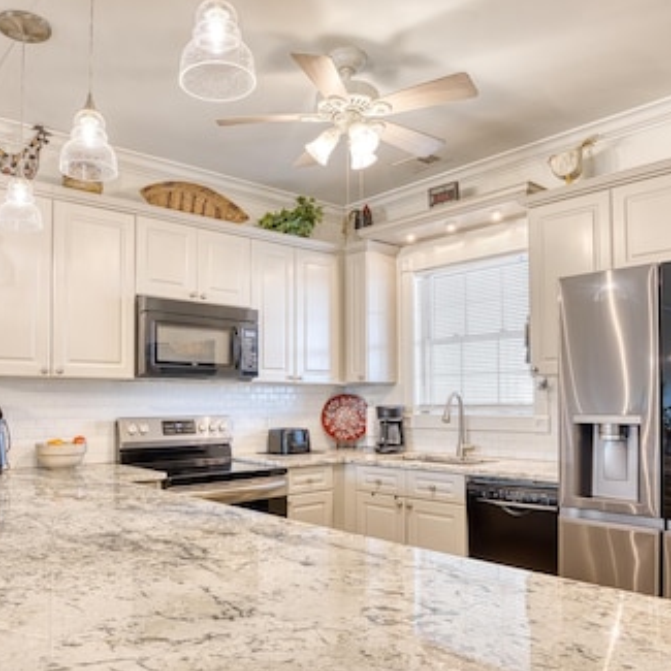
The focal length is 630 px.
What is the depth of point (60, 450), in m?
3.199
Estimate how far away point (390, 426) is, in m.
4.297
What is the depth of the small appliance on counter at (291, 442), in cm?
418.4
